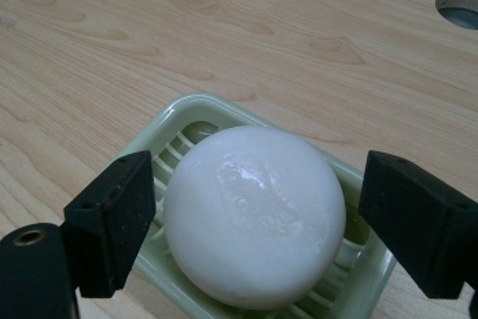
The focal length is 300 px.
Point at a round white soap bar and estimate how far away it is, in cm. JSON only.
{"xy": [254, 201], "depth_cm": 10.1}
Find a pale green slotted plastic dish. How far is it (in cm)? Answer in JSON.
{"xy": [339, 301], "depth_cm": 10.7}
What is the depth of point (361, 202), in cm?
9.8
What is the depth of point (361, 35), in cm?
21.0
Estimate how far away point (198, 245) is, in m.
0.097
